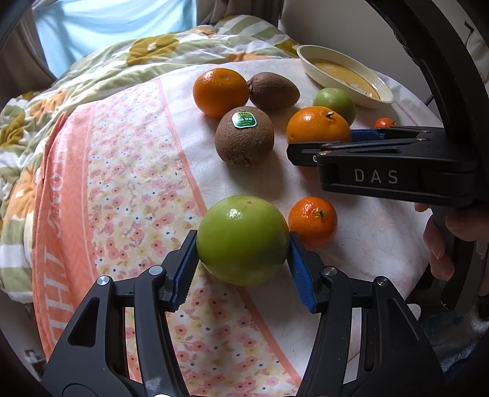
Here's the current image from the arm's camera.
**Question:** If this picture were rotated 90 degrees clockwise, which of the green apple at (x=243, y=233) or the kiwi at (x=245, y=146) would be further left?
**Answer:** the green apple

**Question:** With only the camera's flash lighting them and equally reflective surfaces, which should I tell someone will look dimmer, the kiwi or the green apple?
**Answer:** the kiwi

**Question:** Stretching a string straight from the camera to each, which of the kiwi or the green apple needs less string?
**Answer:** the green apple

**Question:** With scissors working up from the picture's bottom, which of the kiwi or the green apple do they reach first?
**Answer:** the green apple

